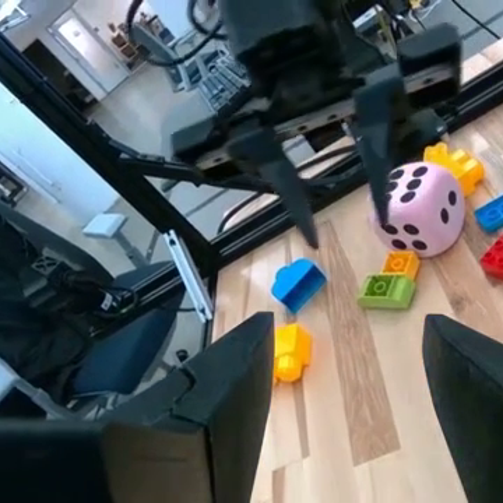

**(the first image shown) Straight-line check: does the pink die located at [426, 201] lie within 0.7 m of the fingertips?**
yes

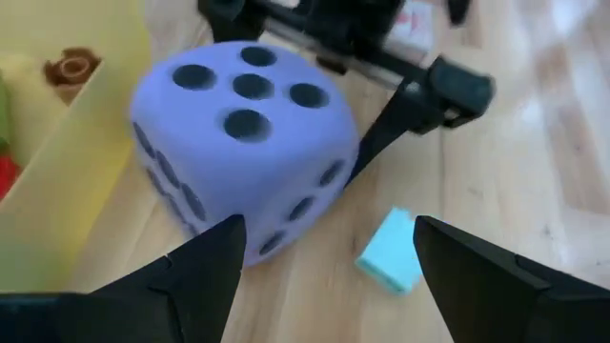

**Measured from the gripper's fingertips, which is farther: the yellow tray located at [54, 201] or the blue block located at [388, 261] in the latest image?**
the yellow tray

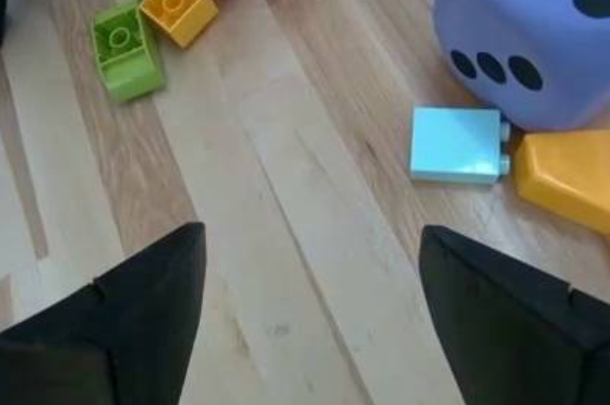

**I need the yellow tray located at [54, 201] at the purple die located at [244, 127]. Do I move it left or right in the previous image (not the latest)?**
right

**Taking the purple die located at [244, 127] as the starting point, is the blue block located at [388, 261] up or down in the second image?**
down

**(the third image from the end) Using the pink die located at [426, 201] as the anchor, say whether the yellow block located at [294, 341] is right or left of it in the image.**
left

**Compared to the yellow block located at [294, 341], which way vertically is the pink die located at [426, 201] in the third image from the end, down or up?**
up

